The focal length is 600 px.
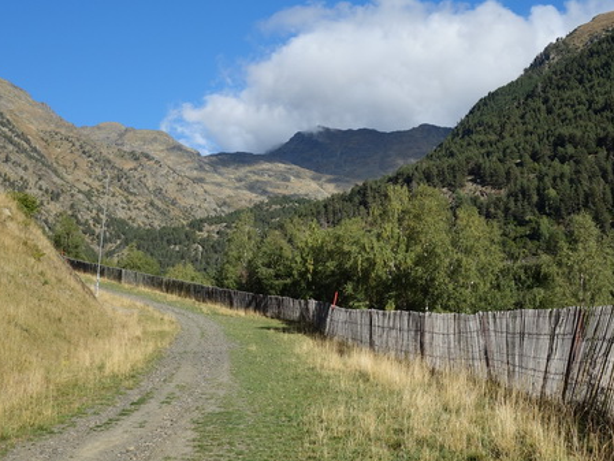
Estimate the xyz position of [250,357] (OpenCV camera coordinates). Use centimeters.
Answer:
(-203, 480, 2259)

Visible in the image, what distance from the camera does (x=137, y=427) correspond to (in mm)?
10574

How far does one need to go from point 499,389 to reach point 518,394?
842 millimetres

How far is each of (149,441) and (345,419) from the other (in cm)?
328

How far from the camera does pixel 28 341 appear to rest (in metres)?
17.5

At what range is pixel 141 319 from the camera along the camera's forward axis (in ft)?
117

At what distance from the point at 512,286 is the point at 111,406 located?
4888 cm

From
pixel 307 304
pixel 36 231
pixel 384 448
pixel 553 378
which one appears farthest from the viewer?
pixel 307 304

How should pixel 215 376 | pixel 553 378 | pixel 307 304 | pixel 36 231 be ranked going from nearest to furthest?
1. pixel 553 378
2. pixel 215 376
3. pixel 36 231
4. pixel 307 304

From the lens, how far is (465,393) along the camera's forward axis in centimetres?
1220

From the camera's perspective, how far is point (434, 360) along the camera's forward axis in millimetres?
17509

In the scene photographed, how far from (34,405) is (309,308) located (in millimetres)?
30282

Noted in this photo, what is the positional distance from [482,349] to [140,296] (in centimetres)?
5006

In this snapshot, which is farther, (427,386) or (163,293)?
(163,293)

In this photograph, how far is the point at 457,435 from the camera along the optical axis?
8.25m

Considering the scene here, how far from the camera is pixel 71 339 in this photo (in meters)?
20.2

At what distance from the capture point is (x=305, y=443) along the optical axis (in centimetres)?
882

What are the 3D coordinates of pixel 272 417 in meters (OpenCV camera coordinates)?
(-0.61, 3.56, 11.29)

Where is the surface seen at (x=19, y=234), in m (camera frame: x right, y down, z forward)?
(-13.19, 0.26, 29.42)

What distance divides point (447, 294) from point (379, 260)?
204 inches

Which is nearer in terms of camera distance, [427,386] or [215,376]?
[427,386]

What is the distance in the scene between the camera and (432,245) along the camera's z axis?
35241mm

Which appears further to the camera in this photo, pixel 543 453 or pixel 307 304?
pixel 307 304
